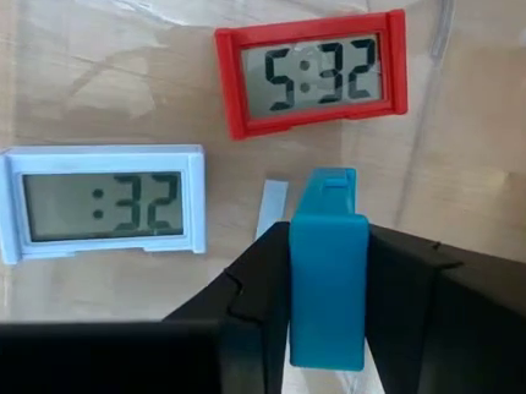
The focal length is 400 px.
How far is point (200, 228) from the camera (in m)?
0.13
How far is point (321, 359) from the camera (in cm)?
8.5
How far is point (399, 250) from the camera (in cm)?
7.6
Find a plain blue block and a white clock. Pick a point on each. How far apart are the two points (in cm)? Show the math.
Plain blue block: pixel (327, 266), depth ≈ 8.2 cm
White clock: pixel (100, 203), depth ≈ 12.6 cm
Gap in the image plane ≈ 6.8 cm
Depth gap = 12.6 - 8.2 = 4.4 cm
Distance = √(gap in the image plane² + depth gap²) = √(6.8² + 4.4²) = 8.1 cm
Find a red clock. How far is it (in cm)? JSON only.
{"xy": [311, 72], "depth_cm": 13.1}
